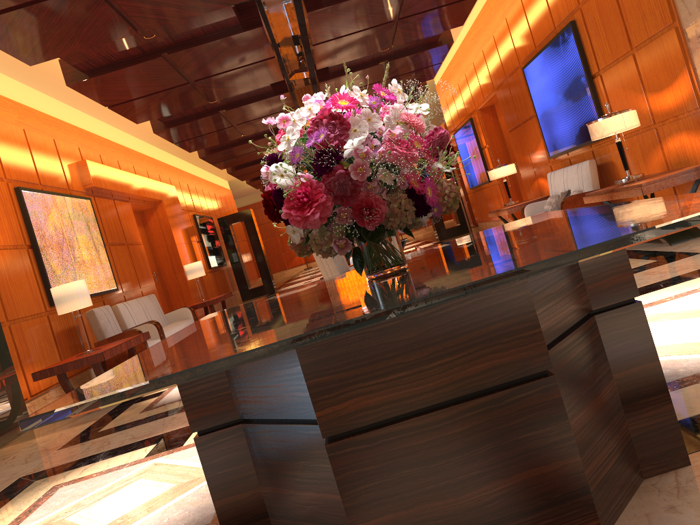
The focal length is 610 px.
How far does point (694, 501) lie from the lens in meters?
1.53

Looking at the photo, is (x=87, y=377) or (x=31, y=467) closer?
(x=31, y=467)

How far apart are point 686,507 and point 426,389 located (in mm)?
795

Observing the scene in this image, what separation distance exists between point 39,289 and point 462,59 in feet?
30.2

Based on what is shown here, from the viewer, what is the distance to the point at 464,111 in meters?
13.6

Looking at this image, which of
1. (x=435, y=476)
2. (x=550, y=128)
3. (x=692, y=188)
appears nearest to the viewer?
(x=435, y=476)

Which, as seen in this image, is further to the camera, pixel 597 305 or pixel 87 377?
pixel 87 377

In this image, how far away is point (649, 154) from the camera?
255 inches

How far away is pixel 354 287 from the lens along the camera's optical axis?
1832 mm

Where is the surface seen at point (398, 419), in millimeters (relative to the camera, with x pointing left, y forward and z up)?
(-104, 1312, -392)

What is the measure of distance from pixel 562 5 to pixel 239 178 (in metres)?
10.7

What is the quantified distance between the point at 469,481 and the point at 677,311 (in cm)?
246

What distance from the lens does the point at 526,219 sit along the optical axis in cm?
262

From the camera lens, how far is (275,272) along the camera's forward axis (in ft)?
95.0

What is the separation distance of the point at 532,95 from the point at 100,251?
22.4 ft

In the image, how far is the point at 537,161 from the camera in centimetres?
991

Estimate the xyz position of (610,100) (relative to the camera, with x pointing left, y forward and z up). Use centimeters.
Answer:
(-299, 696, 159)

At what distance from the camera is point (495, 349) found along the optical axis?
1.30m

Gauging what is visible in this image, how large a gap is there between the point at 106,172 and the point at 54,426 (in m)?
5.15

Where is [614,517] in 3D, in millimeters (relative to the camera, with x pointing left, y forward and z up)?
(-674, 1546, -713)

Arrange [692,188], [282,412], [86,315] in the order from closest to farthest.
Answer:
[282,412] → [692,188] → [86,315]

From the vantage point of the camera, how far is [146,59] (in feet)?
20.9
